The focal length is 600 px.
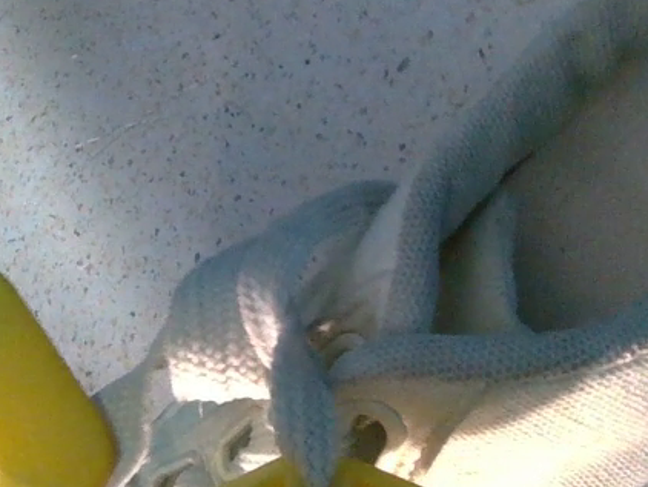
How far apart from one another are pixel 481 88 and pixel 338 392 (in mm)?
128

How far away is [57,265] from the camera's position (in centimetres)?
28.4

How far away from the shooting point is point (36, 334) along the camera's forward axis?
9.7 centimetres

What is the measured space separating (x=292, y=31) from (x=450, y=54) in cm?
7.0

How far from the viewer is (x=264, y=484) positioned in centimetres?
7.9

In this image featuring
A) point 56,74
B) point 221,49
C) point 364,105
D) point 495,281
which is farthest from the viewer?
point 56,74

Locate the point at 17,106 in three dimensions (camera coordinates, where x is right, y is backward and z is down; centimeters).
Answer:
(-17.3, -33.8, -7.7)

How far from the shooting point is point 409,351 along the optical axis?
3.47 inches

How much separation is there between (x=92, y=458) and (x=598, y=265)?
12.3 centimetres

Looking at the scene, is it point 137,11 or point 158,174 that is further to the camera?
point 137,11

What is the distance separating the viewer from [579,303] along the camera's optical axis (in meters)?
0.150

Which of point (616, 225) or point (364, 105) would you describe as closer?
point (616, 225)

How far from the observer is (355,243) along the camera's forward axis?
0.108m

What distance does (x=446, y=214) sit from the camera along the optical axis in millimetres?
105

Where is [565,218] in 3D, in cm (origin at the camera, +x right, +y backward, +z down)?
(6.2, -15.5, -0.6)

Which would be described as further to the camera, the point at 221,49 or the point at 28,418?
the point at 221,49

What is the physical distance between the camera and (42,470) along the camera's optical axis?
0.087 meters

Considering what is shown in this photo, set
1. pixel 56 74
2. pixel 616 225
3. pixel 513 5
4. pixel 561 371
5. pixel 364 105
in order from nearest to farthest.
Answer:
1. pixel 561 371
2. pixel 616 225
3. pixel 513 5
4. pixel 364 105
5. pixel 56 74

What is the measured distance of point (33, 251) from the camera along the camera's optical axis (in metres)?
0.298

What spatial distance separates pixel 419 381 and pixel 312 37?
17.4 centimetres

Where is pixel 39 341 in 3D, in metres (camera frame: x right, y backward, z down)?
(-0.047, -0.097, 0.016)

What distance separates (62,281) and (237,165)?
110 millimetres

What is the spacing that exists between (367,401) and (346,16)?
17.1 centimetres
